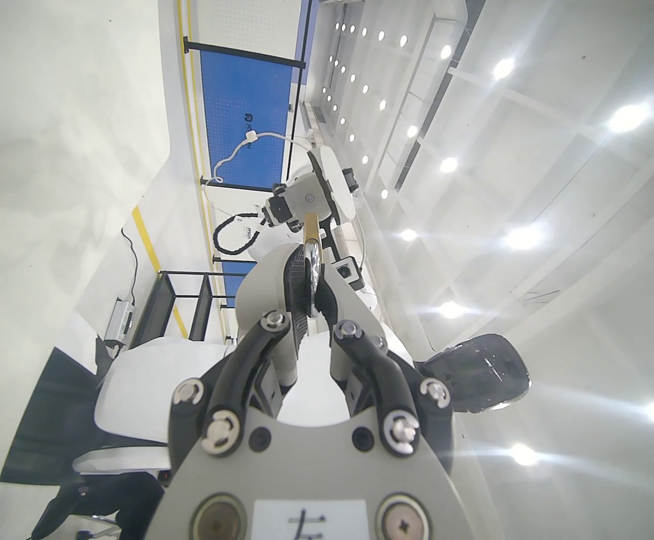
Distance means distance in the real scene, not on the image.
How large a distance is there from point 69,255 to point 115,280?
5.032ft

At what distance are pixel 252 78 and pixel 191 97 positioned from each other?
69.7cm

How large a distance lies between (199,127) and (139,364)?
3.215 m

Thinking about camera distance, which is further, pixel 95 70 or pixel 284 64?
pixel 284 64

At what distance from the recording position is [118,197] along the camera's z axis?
0.365 m

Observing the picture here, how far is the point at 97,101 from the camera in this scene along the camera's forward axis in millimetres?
281

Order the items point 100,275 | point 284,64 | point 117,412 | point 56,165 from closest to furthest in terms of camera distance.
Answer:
point 56,165 → point 117,412 → point 100,275 → point 284,64

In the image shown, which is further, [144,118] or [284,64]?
[284,64]

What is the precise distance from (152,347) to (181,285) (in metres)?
2.576

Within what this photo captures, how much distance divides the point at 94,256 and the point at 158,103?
0.341 m

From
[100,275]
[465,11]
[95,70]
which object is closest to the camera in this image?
[95,70]

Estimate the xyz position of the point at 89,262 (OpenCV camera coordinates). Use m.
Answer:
(-0.306, -0.012, 0.313)

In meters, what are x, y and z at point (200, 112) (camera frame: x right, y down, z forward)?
(-1.346, -1.810, 2.711)

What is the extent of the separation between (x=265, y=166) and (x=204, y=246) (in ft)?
5.403

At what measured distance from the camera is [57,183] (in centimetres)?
24.0

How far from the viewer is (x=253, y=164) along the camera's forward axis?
3.197 meters

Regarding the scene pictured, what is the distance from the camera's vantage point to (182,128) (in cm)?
250.3

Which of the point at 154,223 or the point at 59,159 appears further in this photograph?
the point at 154,223

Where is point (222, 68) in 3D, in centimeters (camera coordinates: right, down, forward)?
(-98.3, -207.9, 239.8)

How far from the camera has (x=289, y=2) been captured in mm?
2023

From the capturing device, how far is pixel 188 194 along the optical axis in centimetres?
292.1

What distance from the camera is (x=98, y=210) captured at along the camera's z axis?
12.61 inches

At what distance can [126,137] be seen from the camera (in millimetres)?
366
